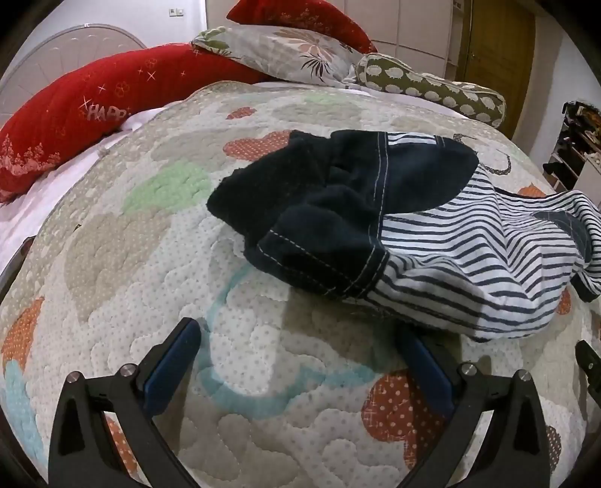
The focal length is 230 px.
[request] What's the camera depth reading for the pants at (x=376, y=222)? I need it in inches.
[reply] 4.6 in.
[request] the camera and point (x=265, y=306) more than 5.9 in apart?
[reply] No.
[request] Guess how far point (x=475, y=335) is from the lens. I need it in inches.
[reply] 3.0 in.
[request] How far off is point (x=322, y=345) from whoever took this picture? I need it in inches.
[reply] 3.8 in.
